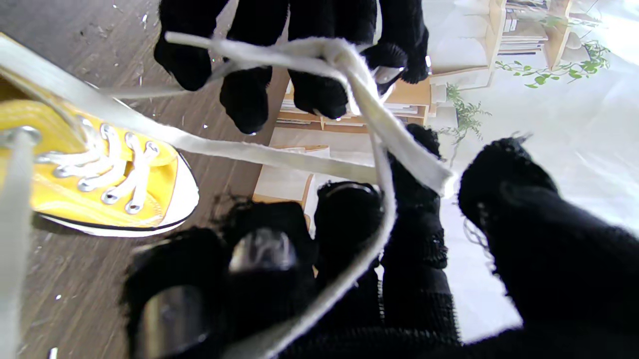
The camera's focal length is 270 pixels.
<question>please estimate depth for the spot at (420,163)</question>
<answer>8.5 centimetres</answer>
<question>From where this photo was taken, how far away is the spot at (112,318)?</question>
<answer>23.3 centimetres</answer>
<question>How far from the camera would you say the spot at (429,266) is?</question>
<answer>9.1 centimetres</answer>
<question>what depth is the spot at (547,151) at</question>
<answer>56.0 centimetres</answer>
